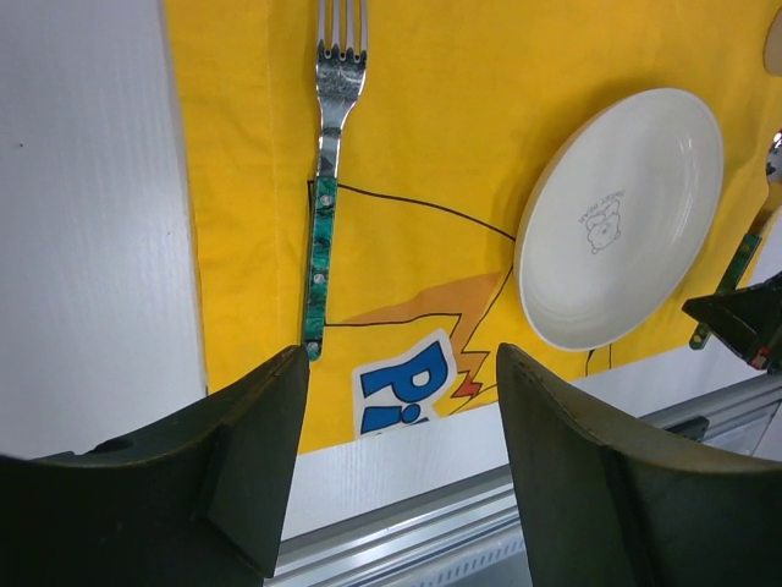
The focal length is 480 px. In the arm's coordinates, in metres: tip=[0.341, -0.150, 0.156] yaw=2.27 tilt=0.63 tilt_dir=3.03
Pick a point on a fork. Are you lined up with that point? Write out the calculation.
Fork: at (340, 67)
Where the gripper would land, going straight down: (286, 231)
Offset right in the picture ≈ 0.031 m
Offset up in the picture ≈ 0.081 m
Picture right, in the arm's axes = (cos(yaw), sin(yaw)) = (cos(2.27), sin(2.27)) = (-0.644, 0.765)
Picture up, in the arm's axes = (-sin(yaw), cos(yaw)) = (-0.765, -0.644)
Move = offset right * picture right + offset up * picture up = 0.031 * (-0.644, 0.765) + 0.081 * (-0.765, -0.644) = (-0.082, -0.028) m
Target = tip + move = (0.341, -0.150) + (-0.082, -0.028) = (0.259, -0.178) m
Distance to move = sqrt((-0.082)^2 + (-0.028)^2) = 0.087 m
Lined up (within 0.02 m)? 0.087 >= 0.02, so no
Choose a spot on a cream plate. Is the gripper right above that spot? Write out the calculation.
Cream plate: at (617, 219)
Where the gripper would land, going straight down: (286, 231)
Offset right in the picture ≈ 0.256 m
Offset up in the picture ≈ -0.028 m, ignoring height (the point only appears above the landing spot because of the viewpoint)
Picture right, in the arm's axes = (cos(yaw), sin(yaw)) = (cos(2.27), sin(2.27)) = (-0.644, 0.765)
Picture up, in the arm's axes = (-sin(yaw), cos(yaw)) = (-0.765, -0.644)
Move = offset right * picture right + offset up * picture up = 0.256 * (-0.644, 0.765) + (-0.028) * (-0.765, -0.644) = (-0.143, 0.214) m
Target = tip + move = (0.341, -0.150) + (-0.143, 0.214) = (0.198, 0.064) m
Distance to move = sqrt((-0.143)^2 + 0.214^2) = 0.257 m
Lined up (within 0.02 m)? 0.257 >= 0.02, so no
